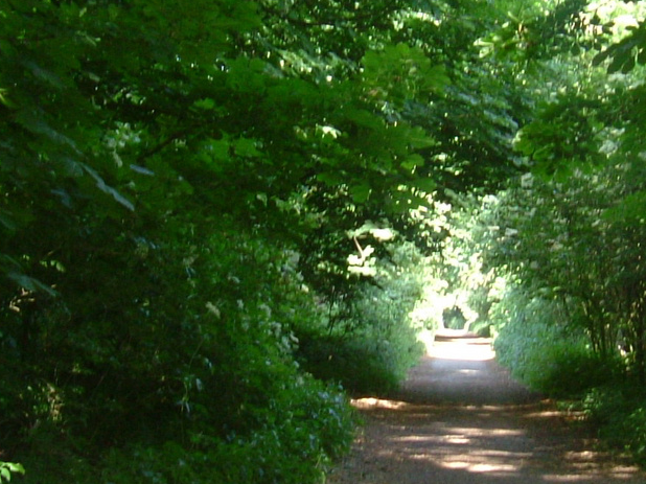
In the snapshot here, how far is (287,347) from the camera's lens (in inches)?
606

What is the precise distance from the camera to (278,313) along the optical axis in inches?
559

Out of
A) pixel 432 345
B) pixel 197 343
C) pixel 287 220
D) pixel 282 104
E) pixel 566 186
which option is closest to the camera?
pixel 282 104

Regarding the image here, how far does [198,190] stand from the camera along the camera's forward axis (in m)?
8.05

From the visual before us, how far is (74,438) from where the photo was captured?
10371 millimetres

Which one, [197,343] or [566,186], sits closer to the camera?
[197,343]

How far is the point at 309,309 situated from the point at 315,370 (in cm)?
529

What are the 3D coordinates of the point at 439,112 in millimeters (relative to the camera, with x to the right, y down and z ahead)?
(1435, -1580, 14591)

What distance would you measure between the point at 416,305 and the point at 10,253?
34.7 m

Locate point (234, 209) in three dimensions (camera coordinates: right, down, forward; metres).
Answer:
(-0.60, -0.22, 8.24)

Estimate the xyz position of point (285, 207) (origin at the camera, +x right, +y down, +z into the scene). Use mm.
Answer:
(-310, -290, 10317)

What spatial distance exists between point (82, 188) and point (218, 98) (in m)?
1.91

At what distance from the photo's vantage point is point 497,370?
37.3 metres

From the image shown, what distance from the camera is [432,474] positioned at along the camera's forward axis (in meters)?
13.9

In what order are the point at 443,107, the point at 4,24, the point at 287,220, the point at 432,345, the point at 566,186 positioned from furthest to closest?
the point at 432,345 > the point at 566,186 > the point at 443,107 > the point at 287,220 > the point at 4,24

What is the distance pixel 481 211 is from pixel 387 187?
19.3 metres

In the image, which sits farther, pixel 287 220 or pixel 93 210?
pixel 287 220

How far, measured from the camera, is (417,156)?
7887 mm

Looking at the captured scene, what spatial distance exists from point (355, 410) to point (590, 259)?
16.8ft

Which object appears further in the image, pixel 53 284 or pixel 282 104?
pixel 53 284

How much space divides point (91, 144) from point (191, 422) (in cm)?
518

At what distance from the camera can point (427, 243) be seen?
67.3ft

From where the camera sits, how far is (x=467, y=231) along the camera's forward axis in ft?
103
